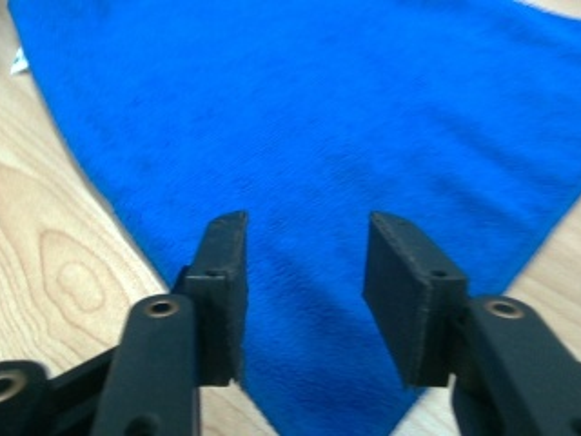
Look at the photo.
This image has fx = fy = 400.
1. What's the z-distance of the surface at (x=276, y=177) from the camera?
174 millimeters
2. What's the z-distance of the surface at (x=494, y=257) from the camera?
152 millimeters
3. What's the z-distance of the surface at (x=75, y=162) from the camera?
178 millimeters
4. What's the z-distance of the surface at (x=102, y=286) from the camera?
143 millimeters
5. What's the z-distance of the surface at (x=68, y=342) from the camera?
131 millimeters
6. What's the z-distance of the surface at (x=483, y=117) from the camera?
198 millimeters
